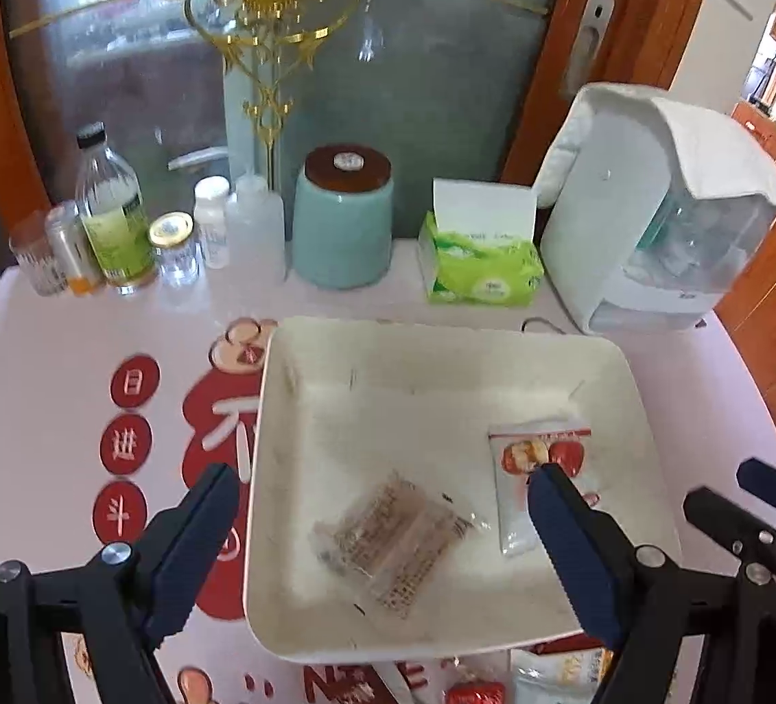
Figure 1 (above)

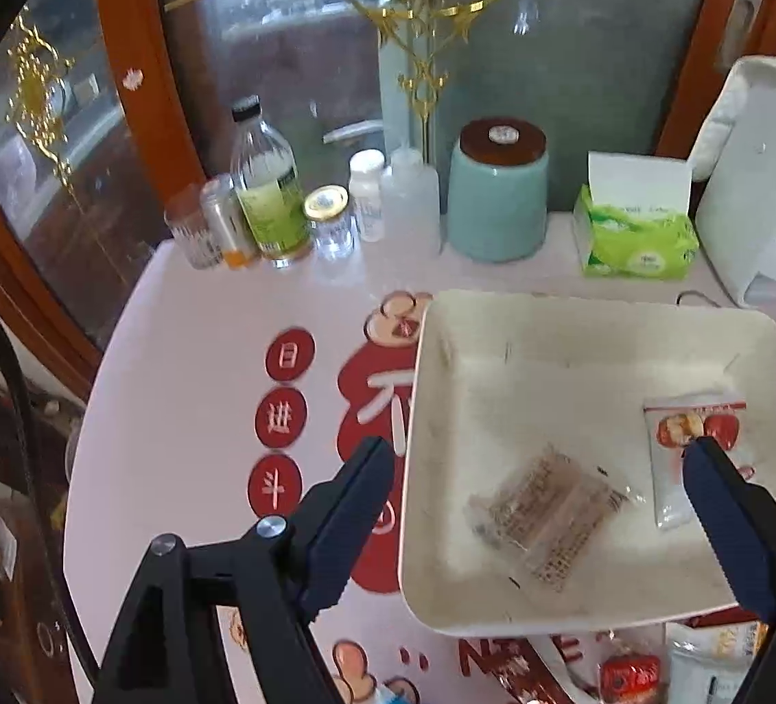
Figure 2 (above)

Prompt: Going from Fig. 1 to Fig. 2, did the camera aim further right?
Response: No.

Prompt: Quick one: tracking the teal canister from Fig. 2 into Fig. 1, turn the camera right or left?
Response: Left.

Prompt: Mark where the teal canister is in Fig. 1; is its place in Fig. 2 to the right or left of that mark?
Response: Right.

